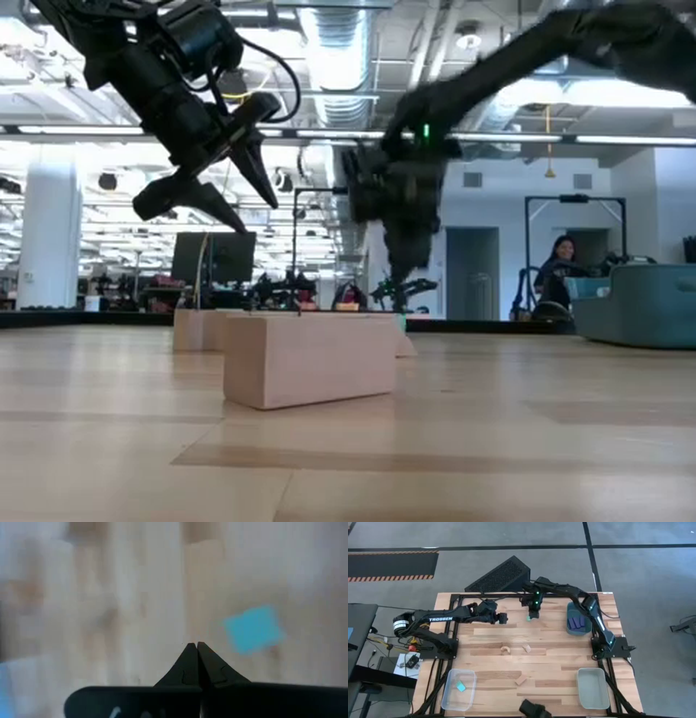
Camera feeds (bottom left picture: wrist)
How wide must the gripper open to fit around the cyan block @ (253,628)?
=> about 4.3 centimeters
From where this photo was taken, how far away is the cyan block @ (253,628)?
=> about 15.7 centimeters
